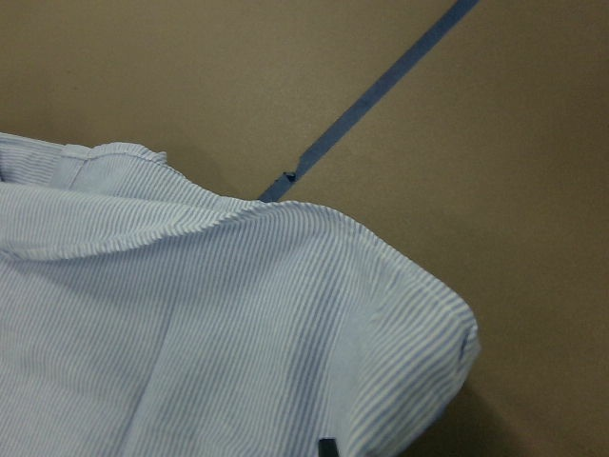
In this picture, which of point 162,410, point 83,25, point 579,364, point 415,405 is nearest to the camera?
point 415,405

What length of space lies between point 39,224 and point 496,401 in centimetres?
22.7

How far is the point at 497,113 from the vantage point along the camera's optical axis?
215 mm

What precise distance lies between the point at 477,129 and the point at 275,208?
0.349 feet

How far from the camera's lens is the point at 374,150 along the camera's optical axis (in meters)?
0.227

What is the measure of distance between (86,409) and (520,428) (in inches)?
7.39

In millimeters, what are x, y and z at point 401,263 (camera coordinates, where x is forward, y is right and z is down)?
(170, 37, 14)

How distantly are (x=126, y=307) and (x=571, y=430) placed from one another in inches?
7.74

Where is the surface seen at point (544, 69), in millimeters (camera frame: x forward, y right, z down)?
(216, 118, -77)

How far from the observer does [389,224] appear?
210 millimetres

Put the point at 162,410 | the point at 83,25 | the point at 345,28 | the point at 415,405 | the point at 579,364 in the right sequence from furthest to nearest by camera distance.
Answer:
the point at 83,25
the point at 345,28
the point at 162,410
the point at 579,364
the point at 415,405

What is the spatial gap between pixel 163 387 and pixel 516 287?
159mm

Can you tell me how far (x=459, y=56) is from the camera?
0.765ft

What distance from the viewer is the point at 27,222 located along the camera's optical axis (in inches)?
8.89

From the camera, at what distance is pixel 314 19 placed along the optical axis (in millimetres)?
274

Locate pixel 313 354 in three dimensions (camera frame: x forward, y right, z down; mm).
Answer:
(176, 3, 51)

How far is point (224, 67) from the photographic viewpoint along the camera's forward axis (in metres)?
0.283

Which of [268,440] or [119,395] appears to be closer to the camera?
[268,440]

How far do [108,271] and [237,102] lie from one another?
0.124m

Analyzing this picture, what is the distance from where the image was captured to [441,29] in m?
0.243

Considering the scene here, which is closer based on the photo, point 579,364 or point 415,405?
point 415,405

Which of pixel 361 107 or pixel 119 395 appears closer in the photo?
pixel 119 395

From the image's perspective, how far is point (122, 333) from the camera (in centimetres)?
21.3
